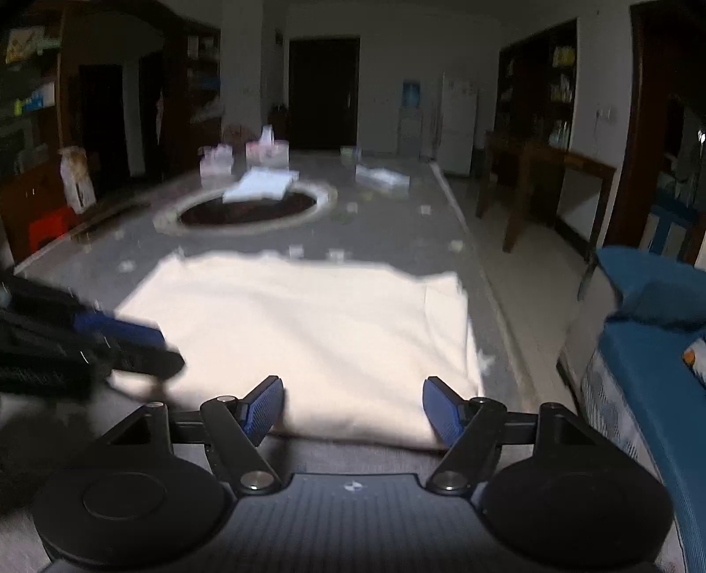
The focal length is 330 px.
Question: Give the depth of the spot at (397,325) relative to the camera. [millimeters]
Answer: The spot at (397,325) sits about 211mm away.

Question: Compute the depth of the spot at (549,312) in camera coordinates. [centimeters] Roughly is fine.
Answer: It's roughly 151cm from the lens.

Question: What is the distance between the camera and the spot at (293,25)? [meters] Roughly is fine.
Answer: It's roughly 3.53m from the lens.

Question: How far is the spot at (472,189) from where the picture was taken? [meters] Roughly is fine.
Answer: 3.58m.

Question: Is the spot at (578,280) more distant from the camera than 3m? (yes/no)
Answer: No.

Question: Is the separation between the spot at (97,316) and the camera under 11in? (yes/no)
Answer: Yes.

